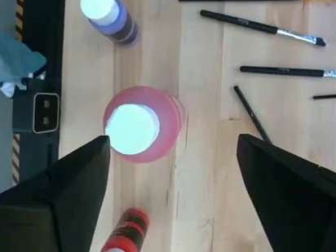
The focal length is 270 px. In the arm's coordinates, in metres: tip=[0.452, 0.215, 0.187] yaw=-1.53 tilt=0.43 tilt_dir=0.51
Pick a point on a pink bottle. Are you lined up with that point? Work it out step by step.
Pink bottle: pixel (139, 125)
Spot straight below the gripper: (200, 125)
Error right in the image ≈ -0.025 m
Error up in the image ≈ 0.009 m
Image right, in the arm's axes = (cos(yaw), sin(yaw)) = (cos(-1.53), sin(-1.53)) = (0.041, -0.999)
Image up, in the arm's axes = (-sin(yaw), cos(yaw)) = (0.999, 0.041)
Move = error right × image right + error up × image up = -0.025 × (0.041, -0.999) + 0.009 × (0.999, 0.041) = (0.008, 0.025) m
Goal = tip + move = (0.452, 0.215) + (0.008, 0.025) = (0.460, 0.240) m
Distance to move = √(0.008² + 0.025²) = 0.026 m
Lined up (within 0.02 m)? 0.026 ≥ 0.02, so no
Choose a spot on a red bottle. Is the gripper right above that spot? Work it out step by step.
Red bottle: pixel (122, 232)
Spot straight below the gripper: (200, 125)
Error right in the image ≈ -0.073 m
Error up in the image ≈ -0.103 m
Image right, in the arm's axes = (cos(yaw), sin(yaw)) = (cos(-1.53), sin(-1.53)) = (0.041, -0.999)
Image up, in the arm's axes = (-sin(yaw), cos(yaw)) = (0.999, 0.041)
Move = error right × image right + error up × image up = -0.073 × (0.041, -0.999) + (-0.103) × (0.999, 0.041) = (-0.106, 0.069) m
Goal = tip + move = (0.452, 0.215) + (-0.106, 0.069) = (0.346, 0.284) m
Distance to move = √((-0.106)² + 0.069²) = 0.126 m
Lined up (within 0.02 m)? 0.126 ≥ 0.02, so no
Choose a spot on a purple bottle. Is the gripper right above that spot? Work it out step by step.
Purple bottle: pixel (108, 12)
Spot straight below the gripper: (200, 125)
Error right in the image ≈ -0.066 m
Error up in the image ≈ 0.094 m
Image right, in the arm's axes = (cos(yaw), sin(yaw)) = (cos(-1.53), sin(-1.53)) = (0.041, -0.999)
Image up, in the arm's axes = (-sin(yaw), cos(yaw)) = (0.999, 0.041)
Move = error right × image right + error up × image up = -0.066 × (0.041, -0.999) + 0.094 × (0.999, 0.041) = (0.091, 0.070) m
Goal = tip + move = (0.452, 0.215) + (0.091, 0.070) = (0.543, 0.285) m
Distance to move = √(0.091² + 0.070²) = 0.115 m
Lined up (within 0.02 m)? 0.115 ≥ 0.02, so no
